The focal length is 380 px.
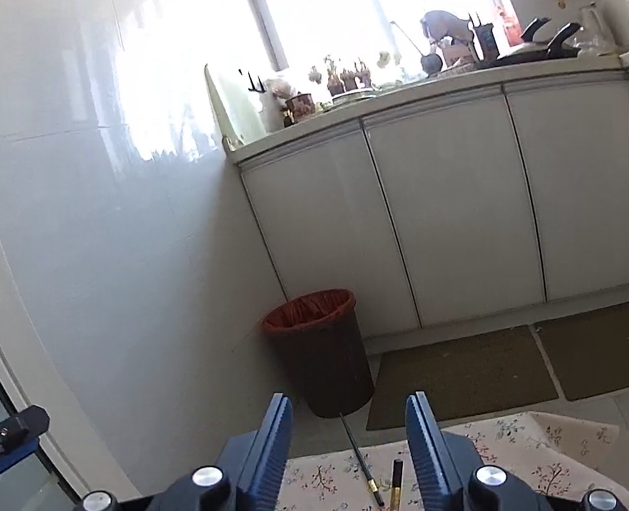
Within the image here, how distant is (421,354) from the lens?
1132 mm

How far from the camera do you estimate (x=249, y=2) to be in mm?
1548

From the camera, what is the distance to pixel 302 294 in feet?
3.986

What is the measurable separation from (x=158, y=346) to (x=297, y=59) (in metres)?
1.447

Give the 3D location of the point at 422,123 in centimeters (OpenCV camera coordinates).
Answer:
(27.9, -36.2, 95.2)

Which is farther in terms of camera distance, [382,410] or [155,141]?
[382,410]

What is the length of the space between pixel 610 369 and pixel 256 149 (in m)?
1.145

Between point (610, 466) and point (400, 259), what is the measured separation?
783 mm

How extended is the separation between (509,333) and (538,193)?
1.429ft

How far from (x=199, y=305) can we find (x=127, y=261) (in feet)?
0.720

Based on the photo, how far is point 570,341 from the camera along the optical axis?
881mm

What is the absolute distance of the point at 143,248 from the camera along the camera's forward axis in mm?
720

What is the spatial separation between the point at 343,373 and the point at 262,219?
1.738 feet

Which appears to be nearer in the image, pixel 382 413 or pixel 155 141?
pixel 155 141

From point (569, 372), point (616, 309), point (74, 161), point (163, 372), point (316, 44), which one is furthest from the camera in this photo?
point (316, 44)

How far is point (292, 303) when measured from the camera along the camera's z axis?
112.7 centimetres

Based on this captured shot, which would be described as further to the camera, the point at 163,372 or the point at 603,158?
the point at 603,158

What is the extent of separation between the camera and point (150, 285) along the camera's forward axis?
717mm

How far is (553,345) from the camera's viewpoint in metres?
0.901

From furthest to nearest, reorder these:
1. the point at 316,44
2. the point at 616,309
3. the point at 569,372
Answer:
the point at 316,44 → the point at 616,309 → the point at 569,372

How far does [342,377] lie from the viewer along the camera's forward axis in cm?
96.1

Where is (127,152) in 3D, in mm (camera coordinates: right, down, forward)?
(-402, -232, 730)

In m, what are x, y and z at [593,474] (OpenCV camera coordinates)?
(0.291, 0.220, 0.267)
